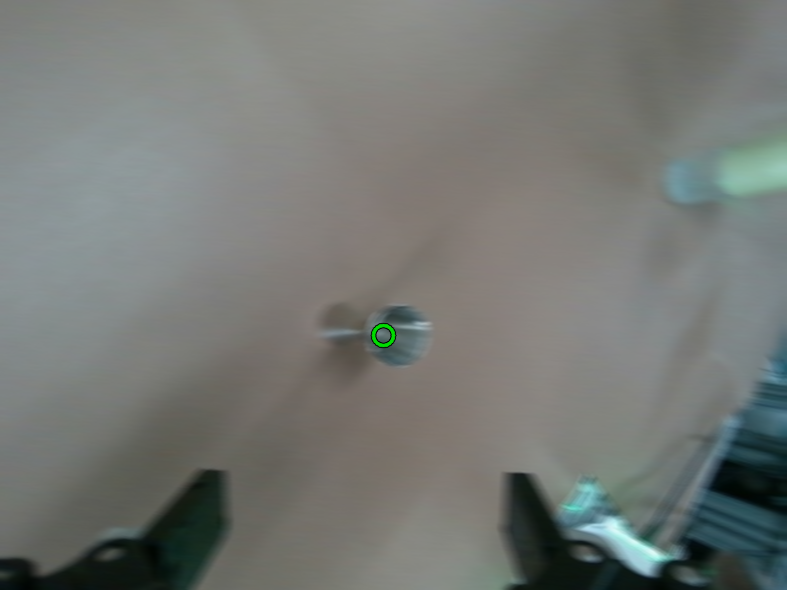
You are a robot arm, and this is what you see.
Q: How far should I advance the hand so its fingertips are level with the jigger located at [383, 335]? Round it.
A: Roughly 0.21 m ahead of the tips.
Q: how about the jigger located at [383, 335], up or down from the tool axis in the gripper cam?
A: The answer is up.
